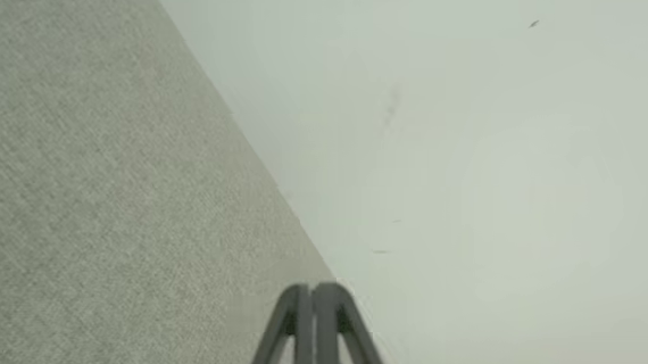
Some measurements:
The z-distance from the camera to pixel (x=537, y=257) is 26 inches.
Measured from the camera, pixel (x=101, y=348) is 7 inches away.
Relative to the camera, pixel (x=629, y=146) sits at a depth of 24 inches.
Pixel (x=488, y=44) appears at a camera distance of 22 inches.
